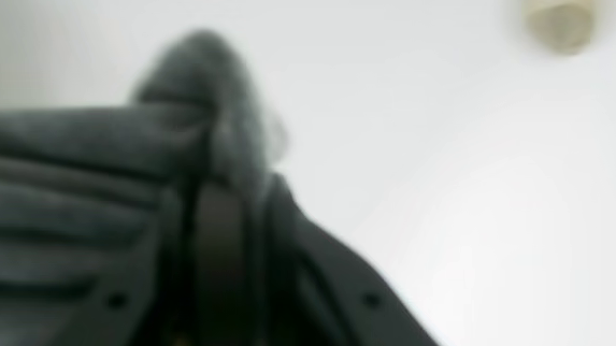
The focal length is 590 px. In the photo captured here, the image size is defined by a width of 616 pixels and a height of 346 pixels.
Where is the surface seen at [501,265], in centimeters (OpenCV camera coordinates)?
(12.0, 5.9, 37.8)

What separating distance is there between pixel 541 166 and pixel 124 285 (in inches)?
14.10

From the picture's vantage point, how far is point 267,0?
0.40 m

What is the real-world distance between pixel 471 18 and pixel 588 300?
19.6 cm

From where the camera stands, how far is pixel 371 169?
0.38 m

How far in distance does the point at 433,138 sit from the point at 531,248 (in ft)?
0.30

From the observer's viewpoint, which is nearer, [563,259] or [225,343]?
[225,343]

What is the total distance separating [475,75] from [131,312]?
361mm

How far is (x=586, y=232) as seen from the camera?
15.41 inches

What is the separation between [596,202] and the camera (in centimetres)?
39.7

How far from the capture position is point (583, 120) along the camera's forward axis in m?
0.41

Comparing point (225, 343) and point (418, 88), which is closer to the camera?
point (225, 343)

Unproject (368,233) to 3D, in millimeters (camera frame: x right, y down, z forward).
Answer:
(36, 38, 369)

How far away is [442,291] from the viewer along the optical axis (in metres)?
0.37

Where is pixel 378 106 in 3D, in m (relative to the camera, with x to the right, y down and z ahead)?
(0.044, -0.041, 0.390)

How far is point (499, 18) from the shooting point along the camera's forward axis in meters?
0.42

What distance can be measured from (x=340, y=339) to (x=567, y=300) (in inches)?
13.49

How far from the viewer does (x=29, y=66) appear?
357 millimetres

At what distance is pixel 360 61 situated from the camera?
1.299 feet
